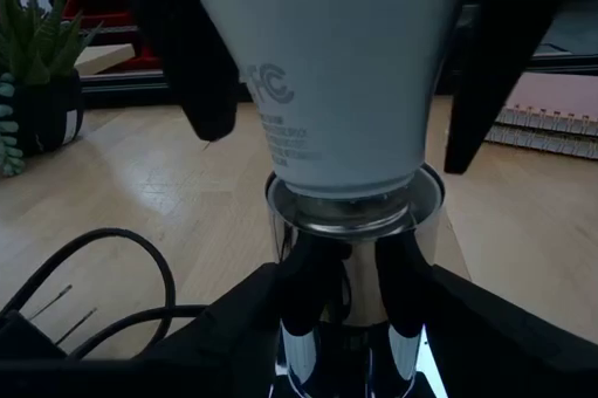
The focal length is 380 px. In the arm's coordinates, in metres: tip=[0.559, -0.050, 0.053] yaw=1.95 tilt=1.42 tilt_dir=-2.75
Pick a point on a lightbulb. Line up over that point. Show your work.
Lightbulb: at (330, 98)
Where the gripper would land: (350, 372)
Offset right in the picture: about -0.005 m
Offset up in the picture: about -0.018 m, after correcting for the viewing angle (in raw pixels, the point is above the landing spot)
Picture right, in the arm's axes = (cos(yaw), sin(yaw)) = (cos(1.95), sin(1.95)) = (-0.370, 0.929)
Picture up, in the arm's axes = (-sin(yaw), cos(yaw)) = (-0.929, -0.370)
Move = offset right * picture right + offset up * picture up = -0.005 * (-0.370, 0.929) + (-0.018) * (-0.929, -0.370) = (0.019, 0.002) m
Goal = tip + move = (0.559, -0.050) + (0.019, 0.002) = (0.578, -0.048) m
Length of the move = sqrt(0.019^2 + 0.002^2) = 0.019 m
Already lined up (within 0.02 m)? 0.019 < 0.02, so yes
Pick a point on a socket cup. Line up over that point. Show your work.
Socket cup: at (354, 275)
Where the gripper would land: (350, 372)
Offset right in the picture: about -0.001 m
Offset up in the picture: about -0.018 m, after correcting for the viewing angle (in raw pixels, the point is above the landing spot)
Picture right, in the arm's axes = (cos(yaw), sin(yaw)) = (cos(1.95), sin(1.95)) = (-0.370, 0.929)
Picture up, in the arm's axes = (-sin(yaw), cos(yaw)) = (-0.929, -0.370)
Move = offset right * picture right + offset up * picture up = -0.001 * (-0.370, 0.929) + (-0.018) * (-0.929, -0.370) = (0.017, 0.006) m
Goal = tip + move = (0.559, -0.050) + (0.017, 0.006) = (0.576, -0.044) m
Length of the move = sqrt(0.017^2 + 0.006^2) = 0.018 m
Already lined up (within 0.02 m)? 0.018 < 0.02, so yes
